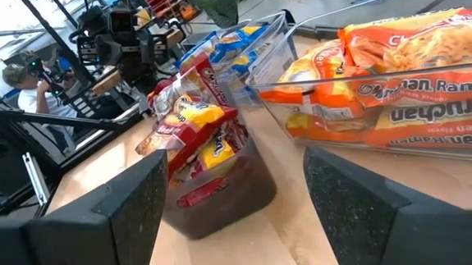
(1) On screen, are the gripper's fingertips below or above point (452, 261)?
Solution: The gripper's fingertips appear above point (452, 261) in the 2D image.
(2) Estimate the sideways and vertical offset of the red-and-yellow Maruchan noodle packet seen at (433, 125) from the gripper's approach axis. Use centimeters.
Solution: Go 16.7cm to the right and 2.6cm down.
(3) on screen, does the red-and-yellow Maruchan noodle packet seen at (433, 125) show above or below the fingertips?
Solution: In the picture, the red-and-yellow Maruchan noodle packet seen at (433, 125) is above the fingertips.
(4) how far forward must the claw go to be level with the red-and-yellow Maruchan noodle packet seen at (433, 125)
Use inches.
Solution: Something like 3.9in.
